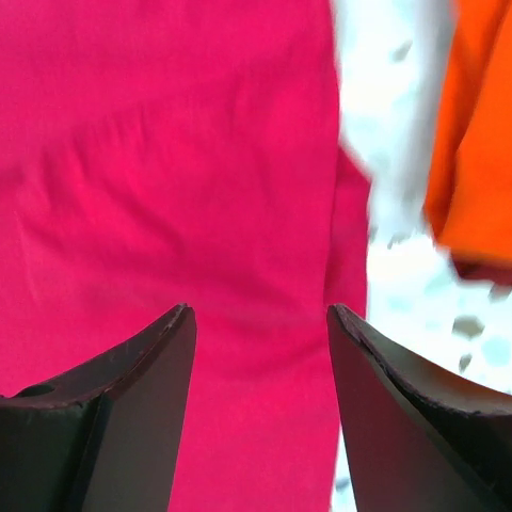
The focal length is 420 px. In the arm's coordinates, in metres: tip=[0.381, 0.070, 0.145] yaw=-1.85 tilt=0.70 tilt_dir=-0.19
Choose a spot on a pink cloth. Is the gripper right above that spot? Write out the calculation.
Pink cloth: at (125, 159)
Where the gripper would land: (275, 257)
Gap right in the image ~ -0.092 m
Gap up in the image ~ 0.060 m
Image right, in the arm's axes = (cos(yaw), sin(yaw)) = (cos(-1.85), sin(-1.85)) = (-0.276, -0.961)
Image up, in the arm's axes = (-sin(yaw), cos(yaw)) = (0.961, -0.276)
Move = gap right * image right + gap up * image up = -0.092 * (-0.276, -0.961) + 0.060 * (0.961, -0.276) = (0.083, 0.072) m
New position = tip + move = (0.381, 0.070) + (0.083, 0.072) = (0.464, 0.142) m
Length of the move = sqrt(0.083**2 + 0.072**2) = 0.110 m
Lined up (within 0.02 m)? 0.110 >= 0.02, so no
